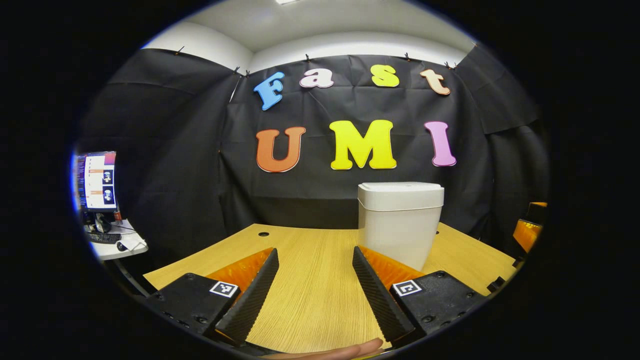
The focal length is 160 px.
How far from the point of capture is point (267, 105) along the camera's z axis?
32.22 inches

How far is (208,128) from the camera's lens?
723 millimetres

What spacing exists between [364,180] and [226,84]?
116.5 cm

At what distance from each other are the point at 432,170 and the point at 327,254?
26.45 inches

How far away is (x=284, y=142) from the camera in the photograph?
80.1 cm

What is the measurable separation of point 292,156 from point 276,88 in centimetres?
54.7

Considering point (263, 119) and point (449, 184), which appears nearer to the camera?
point (449, 184)

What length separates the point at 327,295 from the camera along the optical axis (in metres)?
0.274

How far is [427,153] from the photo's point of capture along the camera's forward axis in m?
0.661

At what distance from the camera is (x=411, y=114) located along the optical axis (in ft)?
2.264

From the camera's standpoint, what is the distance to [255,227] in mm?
739

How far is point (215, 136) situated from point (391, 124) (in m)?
1.004

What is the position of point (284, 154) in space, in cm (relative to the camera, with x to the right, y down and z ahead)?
(-17.2, -17.3, 79.5)

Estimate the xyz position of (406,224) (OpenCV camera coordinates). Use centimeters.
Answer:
(16.8, 8.6, 26.3)

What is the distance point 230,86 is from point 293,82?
18.55 inches

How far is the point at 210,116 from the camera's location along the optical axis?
722mm

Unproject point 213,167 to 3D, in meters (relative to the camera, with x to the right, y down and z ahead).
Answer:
(-0.606, -0.113, 0.781)

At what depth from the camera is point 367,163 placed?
2.438 ft

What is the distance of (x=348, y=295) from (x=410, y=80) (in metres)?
1.211

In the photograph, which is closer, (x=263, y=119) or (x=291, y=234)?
(x=291, y=234)
